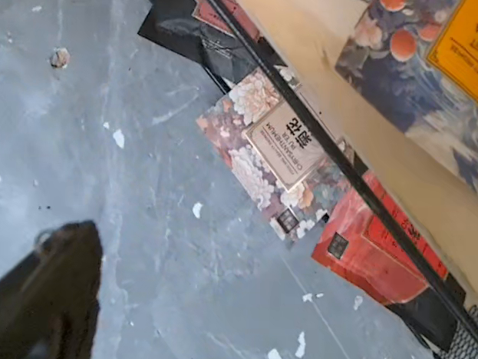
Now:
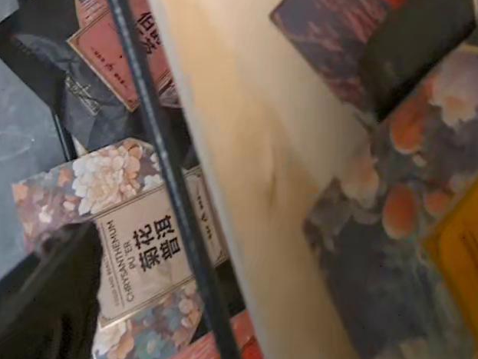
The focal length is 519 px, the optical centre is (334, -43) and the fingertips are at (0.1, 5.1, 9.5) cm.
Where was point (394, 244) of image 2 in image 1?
[404, 64]
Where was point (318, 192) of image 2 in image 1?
[341, 49]
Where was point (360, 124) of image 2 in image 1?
[364, 2]
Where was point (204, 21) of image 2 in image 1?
out of view
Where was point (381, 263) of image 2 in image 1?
[398, 76]
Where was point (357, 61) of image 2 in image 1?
out of view
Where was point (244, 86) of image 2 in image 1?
[289, 6]
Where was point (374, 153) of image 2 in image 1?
[372, 17]
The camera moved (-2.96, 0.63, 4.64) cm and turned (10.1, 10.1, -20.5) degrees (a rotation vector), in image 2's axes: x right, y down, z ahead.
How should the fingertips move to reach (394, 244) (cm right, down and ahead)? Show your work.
In image 1: (404, 64)
Lens distortion: small
Corrected for the turn = (404, 64) rotated by (-10.1, -10.1, 20.5) degrees = (254, 165)
Parallax in x = 254 − 394 = -140 px
Pixels from centre = 254 − 334 = -80 px
Depth = (focal length × move right − pixels from centre × move ahead) / parallax = (519 × (-2.96) − (-80) × 4.64) / (-140) = (-1536.24 − (-371.2)) / (-140) = -1165.04 / (-140) = 8.3 cm
Right of the camera ≈ 1.0 cm
Down from the camera ≈ 4.3 cm
Offset = (right, down, depth) − fingertips = (1.0, 4.3, 8.3) − (0.1, 5.1, 9.5) = (0.9, -0.8, -1.2) cm
Between the fingers? maybe
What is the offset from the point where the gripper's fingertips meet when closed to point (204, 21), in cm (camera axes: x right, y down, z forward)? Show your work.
In image 1: out of view, so can't triangulate
Estimated depth ≈ 9.2 cm
Right of the camera = (x − centre x) × depth / focal length = (204 − 334) × 9.2 / 519 = -2.3 cm
Down from the camera = (y − centre y) × depth / focal length = (21 − (-43)) × 9.2 / 519 = 1.1 cm
Offset = (right, down, depth) − fingertips = (-2.3, 1.1, 9.2) − (0.1, 5.1, 9.5) = (-2.4, -4.0, -0.3) cm
Between the fingers? no
